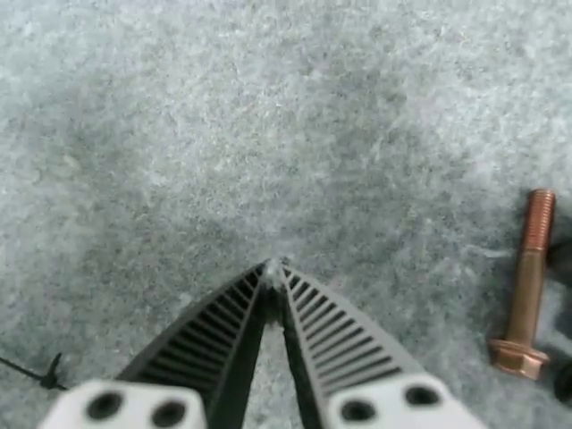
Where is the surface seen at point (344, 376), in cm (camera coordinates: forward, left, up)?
(8.1, -1.2, -3.2)

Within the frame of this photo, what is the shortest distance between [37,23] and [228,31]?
101 mm

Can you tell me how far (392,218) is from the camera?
168 mm

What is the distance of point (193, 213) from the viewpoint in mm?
175

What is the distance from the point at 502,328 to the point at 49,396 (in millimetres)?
177

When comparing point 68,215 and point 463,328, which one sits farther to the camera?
point 68,215

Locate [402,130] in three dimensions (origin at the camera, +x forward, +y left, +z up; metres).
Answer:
(0.179, -0.051, 0.038)

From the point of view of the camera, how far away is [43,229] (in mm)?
176

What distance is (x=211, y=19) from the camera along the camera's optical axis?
20.3cm

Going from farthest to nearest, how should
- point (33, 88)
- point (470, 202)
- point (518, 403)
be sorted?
point (33, 88)
point (470, 202)
point (518, 403)

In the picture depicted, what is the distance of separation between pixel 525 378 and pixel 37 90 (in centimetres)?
24.6

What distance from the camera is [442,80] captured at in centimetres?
18.5

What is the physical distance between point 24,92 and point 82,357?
131mm

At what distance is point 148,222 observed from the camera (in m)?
0.175

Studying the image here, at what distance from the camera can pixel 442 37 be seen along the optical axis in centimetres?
19.1

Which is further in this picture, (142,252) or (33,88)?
(33,88)

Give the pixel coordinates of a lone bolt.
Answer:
[527,285]

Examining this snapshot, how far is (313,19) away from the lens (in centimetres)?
19.9
